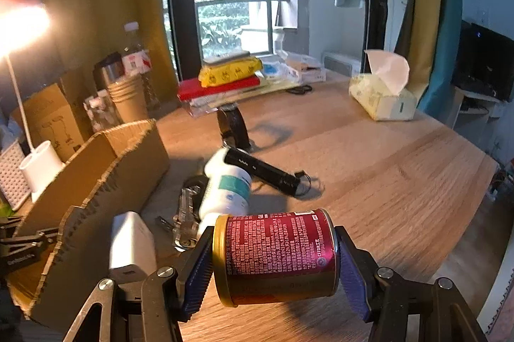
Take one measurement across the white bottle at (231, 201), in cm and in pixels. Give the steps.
Actual span ≈ 4.0 cm
Endpoints: (203, 198), (248, 203)
Span in the image = √((248 − 203)² + (203 − 198)²) = 45 px
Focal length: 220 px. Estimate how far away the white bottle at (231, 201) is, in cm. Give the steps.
Depth = focal length × actual span ÷ span in the image = 220 × 4.0 ÷ 45 = 19.6 cm
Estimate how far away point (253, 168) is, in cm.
22.8
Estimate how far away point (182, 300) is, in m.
0.06
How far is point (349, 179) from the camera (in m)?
0.25
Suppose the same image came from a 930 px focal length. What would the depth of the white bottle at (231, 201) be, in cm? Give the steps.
Depth = focal length × actual span ÷ span in the image = 930 × 4.0 ÷ 45 = 82.7 cm
